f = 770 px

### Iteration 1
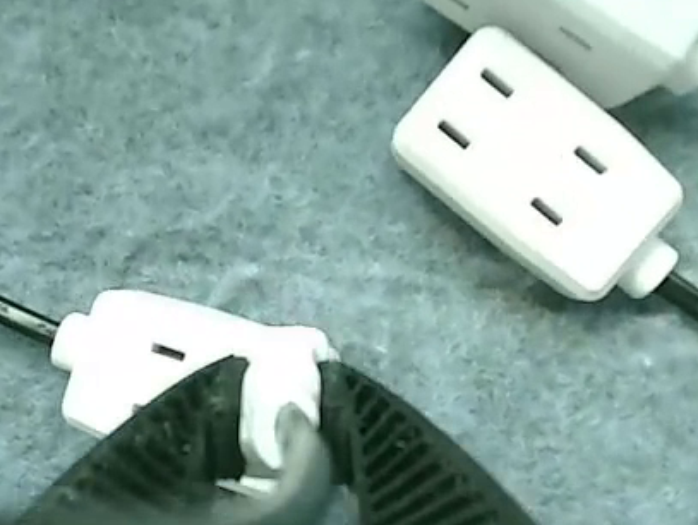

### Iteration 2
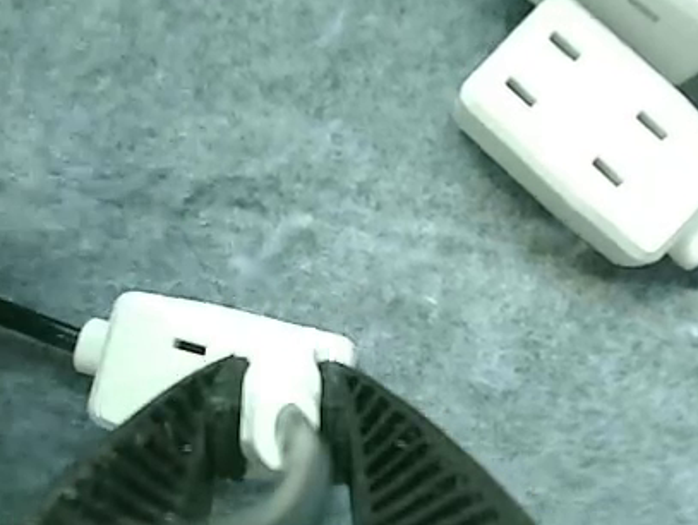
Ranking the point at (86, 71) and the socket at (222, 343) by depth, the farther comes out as the point at (86, 71).
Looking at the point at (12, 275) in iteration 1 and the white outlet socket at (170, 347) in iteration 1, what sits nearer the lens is the white outlet socket at (170, 347) in iteration 1.
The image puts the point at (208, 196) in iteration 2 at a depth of 0.175 metres.
